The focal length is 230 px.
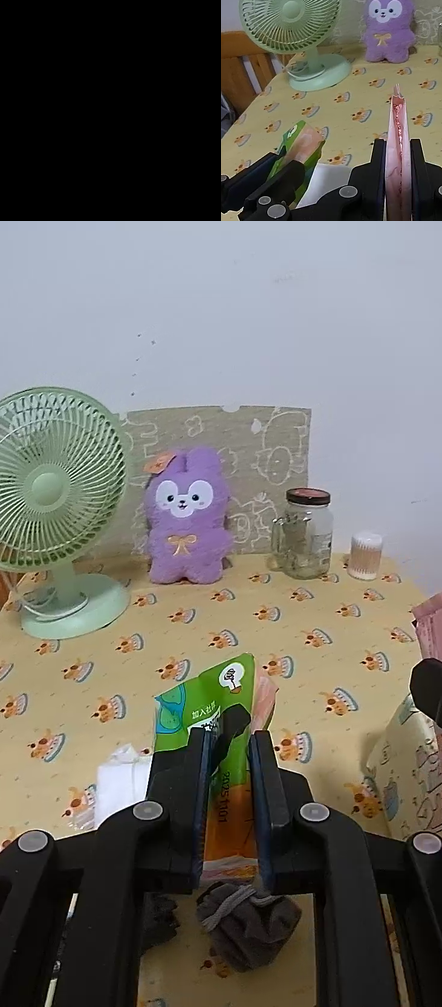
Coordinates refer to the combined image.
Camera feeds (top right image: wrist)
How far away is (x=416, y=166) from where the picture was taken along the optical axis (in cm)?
8.7

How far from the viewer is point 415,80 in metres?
0.487

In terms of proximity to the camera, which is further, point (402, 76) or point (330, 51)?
point (330, 51)

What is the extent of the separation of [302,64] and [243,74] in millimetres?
457

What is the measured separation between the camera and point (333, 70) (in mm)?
579

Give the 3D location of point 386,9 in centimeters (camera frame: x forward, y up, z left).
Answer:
(52.5, 25.2, -13.0)

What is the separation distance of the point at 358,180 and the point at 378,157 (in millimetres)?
16

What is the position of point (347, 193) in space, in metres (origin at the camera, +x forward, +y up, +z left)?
(0.081, -0.031, -0.004)

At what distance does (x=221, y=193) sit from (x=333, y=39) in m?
0.667

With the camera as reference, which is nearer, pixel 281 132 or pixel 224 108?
pixel 281 132

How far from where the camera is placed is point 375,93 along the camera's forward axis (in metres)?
0.486

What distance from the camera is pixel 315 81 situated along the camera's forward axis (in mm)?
562

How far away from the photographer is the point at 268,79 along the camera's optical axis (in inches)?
35.53

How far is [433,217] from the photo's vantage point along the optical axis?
0.067 m

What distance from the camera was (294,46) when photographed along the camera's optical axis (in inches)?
18.72

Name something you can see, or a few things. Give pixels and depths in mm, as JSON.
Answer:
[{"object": "flat pink pack", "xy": [398, 142], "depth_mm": 93}]

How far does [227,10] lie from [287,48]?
20.93 inches

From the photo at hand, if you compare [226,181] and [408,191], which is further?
[226,181]
